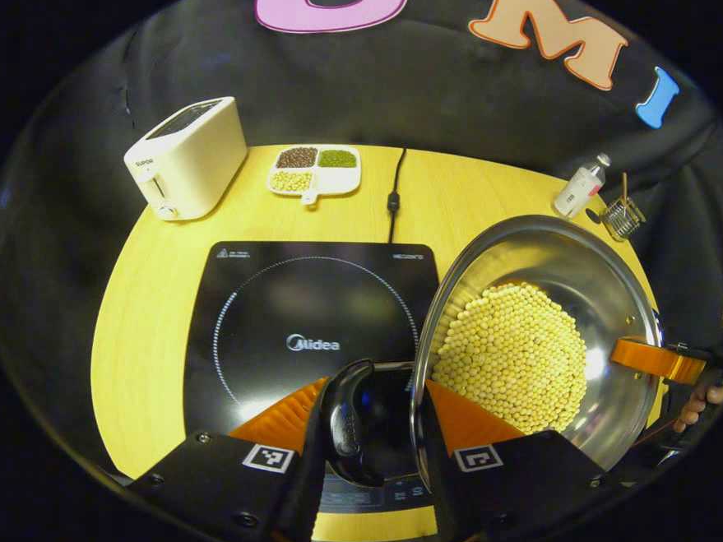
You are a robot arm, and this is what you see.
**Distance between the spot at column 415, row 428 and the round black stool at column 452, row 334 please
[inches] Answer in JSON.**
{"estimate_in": null}

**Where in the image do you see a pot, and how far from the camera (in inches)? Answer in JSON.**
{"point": [589, 300], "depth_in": 7.5}

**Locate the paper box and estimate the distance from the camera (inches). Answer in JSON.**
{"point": null, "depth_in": null}

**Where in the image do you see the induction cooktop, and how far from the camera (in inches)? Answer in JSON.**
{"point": [276, 300], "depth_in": 10.2}

